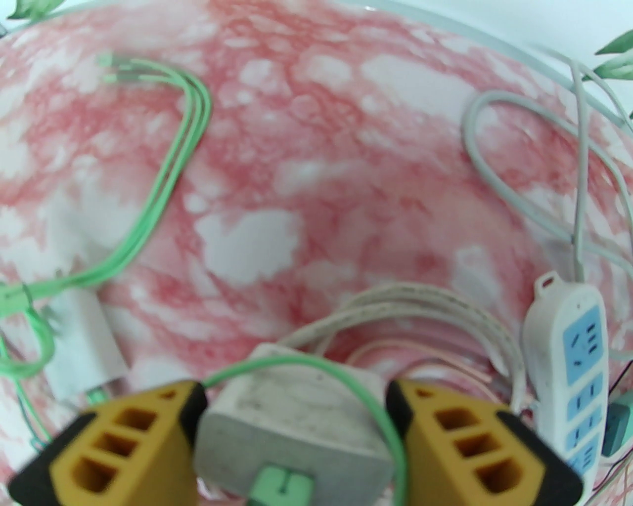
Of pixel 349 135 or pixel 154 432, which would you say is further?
pixel 349 135

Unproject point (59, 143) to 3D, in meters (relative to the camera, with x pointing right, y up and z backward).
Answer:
(-0.168, 0.068, -0.178)

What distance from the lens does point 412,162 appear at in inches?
6.19

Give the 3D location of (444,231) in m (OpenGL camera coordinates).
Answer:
(0.073, 0.005, -0.151)

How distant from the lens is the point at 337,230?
155 mm

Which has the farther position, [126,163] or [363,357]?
[126,163]

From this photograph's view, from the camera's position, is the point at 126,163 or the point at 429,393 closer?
the point at 429,393

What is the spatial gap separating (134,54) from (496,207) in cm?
25.2

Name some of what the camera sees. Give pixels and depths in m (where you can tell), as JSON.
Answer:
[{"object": "grey cord", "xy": [499, 188]}, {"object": "white power strip", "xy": [573, 365]}, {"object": "white charger block", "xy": [291, 420], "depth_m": 0.076}]

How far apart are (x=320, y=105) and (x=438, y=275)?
0.106 metres

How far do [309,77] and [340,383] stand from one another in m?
0.154

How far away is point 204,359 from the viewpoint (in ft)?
0.493

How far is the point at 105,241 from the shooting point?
163 mm

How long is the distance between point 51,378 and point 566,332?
0.873ft

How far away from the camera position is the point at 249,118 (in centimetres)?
16.7

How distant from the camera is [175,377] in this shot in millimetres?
150

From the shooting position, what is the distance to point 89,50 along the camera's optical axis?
0.627 ft

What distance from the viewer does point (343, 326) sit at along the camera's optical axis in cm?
14.8
